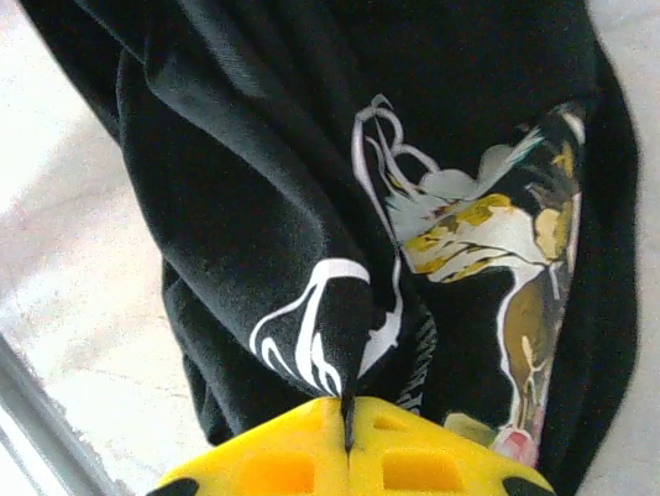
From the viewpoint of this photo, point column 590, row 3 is 210 millimeters away.
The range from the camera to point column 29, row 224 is 372 millimeters.
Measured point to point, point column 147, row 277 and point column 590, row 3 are 276 millimeters apart.
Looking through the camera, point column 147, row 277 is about 300 millimeters away.
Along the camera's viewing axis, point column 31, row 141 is 394 millimeters out.
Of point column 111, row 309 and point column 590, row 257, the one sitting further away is point column 111, row 309.
